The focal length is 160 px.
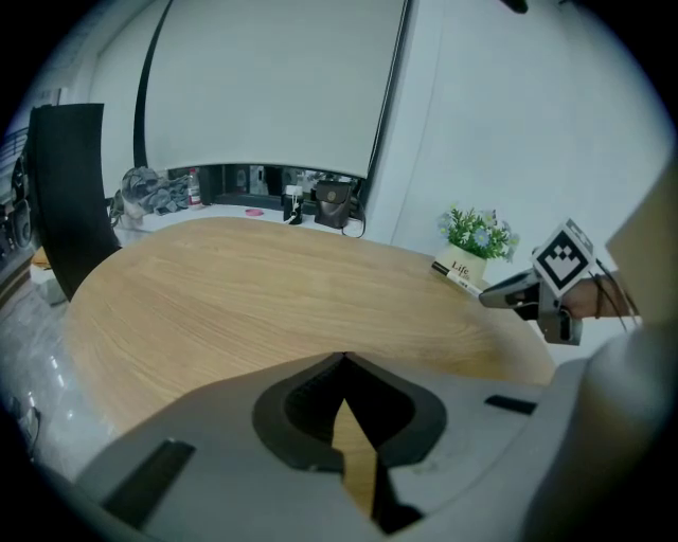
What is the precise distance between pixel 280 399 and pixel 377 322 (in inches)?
6.45

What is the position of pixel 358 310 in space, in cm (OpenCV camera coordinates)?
(2.3, 5.2, 20.8)

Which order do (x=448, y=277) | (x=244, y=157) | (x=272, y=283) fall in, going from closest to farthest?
(x=272, y=283) → (x=448, y=277) → (x=244, y=157)

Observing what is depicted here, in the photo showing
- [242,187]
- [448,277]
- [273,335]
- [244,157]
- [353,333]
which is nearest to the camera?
[273,335]

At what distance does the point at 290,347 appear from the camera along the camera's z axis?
0.480ft

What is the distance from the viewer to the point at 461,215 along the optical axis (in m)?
0.287

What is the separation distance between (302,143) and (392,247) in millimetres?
555

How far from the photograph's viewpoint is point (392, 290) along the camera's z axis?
261 millimetres

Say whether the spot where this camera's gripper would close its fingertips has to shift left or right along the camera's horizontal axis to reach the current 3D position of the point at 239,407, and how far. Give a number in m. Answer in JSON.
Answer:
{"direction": "left", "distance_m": 0.046}

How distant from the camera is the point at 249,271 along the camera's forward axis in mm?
233

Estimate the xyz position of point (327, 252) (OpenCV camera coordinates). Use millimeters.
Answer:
(-28, -41, 336)

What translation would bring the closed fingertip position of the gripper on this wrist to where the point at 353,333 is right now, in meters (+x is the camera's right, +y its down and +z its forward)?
(0.006, 0.018, 0.065)

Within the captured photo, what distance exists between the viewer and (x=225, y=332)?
140mm

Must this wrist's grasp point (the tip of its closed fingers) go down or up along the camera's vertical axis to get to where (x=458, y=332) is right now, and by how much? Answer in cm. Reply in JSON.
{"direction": "down", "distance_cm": 3.7}

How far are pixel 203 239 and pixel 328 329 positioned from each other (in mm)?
346

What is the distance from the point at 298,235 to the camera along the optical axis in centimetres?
38.9

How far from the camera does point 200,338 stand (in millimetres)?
126

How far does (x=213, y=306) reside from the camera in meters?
0.163

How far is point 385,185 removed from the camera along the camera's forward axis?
1.595 feet

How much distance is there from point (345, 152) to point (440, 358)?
693mm

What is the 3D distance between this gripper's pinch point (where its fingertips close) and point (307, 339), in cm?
6.7

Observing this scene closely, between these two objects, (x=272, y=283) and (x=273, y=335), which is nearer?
(x=273, y=335)

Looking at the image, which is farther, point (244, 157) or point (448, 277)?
point (244, 157)

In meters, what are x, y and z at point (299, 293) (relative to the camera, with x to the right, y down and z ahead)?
(-0.057, 0.030, 0.215)

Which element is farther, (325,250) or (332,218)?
(332,218)

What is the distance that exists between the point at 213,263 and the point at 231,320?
14.2 cm

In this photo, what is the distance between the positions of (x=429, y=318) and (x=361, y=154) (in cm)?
61.9
